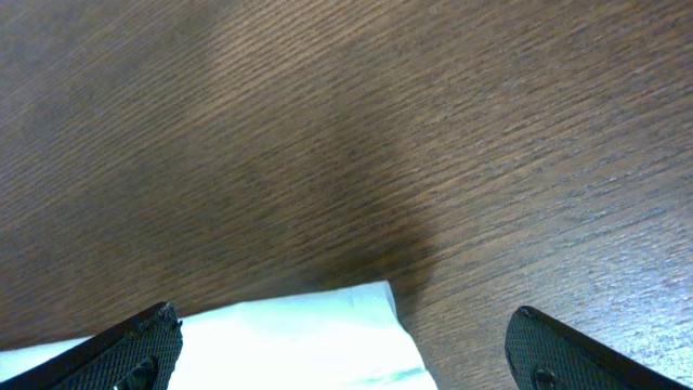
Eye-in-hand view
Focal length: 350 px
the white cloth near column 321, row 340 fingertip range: 2.0 in
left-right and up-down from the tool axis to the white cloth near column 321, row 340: left 0.4 in; down 1.6 in
